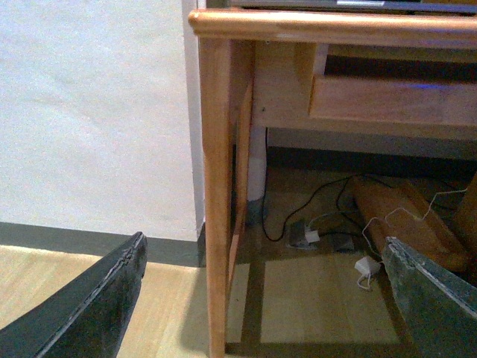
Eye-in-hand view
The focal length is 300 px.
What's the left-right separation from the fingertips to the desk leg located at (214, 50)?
left by 0.036 metres
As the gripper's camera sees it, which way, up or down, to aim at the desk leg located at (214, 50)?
up
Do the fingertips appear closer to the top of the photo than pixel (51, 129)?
no
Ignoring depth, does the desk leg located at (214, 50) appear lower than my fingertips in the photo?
no
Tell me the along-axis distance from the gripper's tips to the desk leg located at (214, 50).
0.292 metres
